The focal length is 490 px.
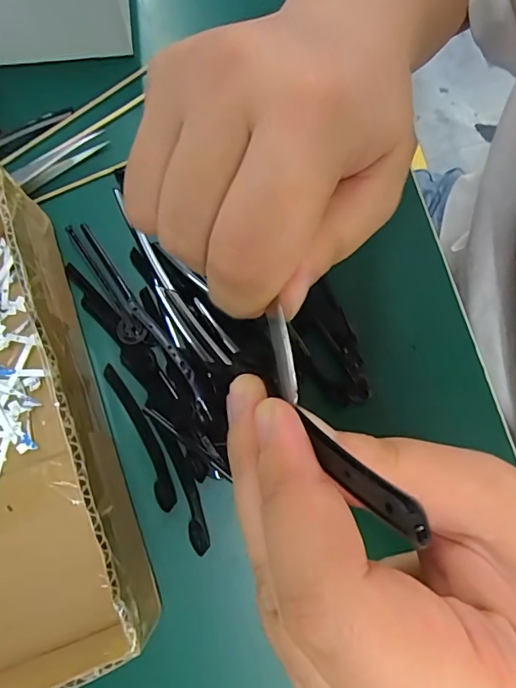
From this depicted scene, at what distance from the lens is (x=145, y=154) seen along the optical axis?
0.133 metres

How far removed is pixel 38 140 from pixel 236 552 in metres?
0.240

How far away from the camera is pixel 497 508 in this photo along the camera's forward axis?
0.366 feet

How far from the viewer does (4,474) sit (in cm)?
22.6

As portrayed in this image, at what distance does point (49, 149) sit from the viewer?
0.877 ft

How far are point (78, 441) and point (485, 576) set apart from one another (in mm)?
139

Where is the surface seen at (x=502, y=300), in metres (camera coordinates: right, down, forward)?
(0.159, -0.029, 0.309)

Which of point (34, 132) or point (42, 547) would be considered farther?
point (34, 132)

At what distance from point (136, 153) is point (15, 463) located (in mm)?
161

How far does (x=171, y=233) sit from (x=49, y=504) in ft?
0.515

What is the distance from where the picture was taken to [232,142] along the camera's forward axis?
0.115 m

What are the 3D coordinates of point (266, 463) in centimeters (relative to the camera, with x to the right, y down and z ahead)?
(0.2, 2.4, 9.9)

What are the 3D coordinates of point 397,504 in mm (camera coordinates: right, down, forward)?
(22, 25, 76)

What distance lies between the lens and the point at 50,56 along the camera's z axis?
0.909 ft

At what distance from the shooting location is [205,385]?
0.747 ft

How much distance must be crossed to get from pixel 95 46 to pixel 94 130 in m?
0.050

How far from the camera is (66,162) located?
0.871 feet

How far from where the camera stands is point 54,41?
26.8cm
